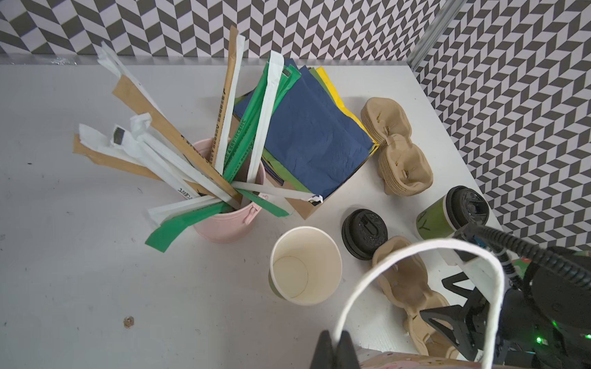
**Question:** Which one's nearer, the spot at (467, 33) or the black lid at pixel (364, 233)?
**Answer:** That's the black lid at pixel (364, 233).

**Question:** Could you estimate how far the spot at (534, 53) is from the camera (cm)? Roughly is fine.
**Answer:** The depth is 49 cm.

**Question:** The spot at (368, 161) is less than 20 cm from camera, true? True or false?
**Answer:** false

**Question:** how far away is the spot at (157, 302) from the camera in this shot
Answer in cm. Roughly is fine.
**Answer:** Estimated at 31 cm.

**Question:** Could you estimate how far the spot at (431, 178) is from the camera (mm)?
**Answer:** Around 449 mm.

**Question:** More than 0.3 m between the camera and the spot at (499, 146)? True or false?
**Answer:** true

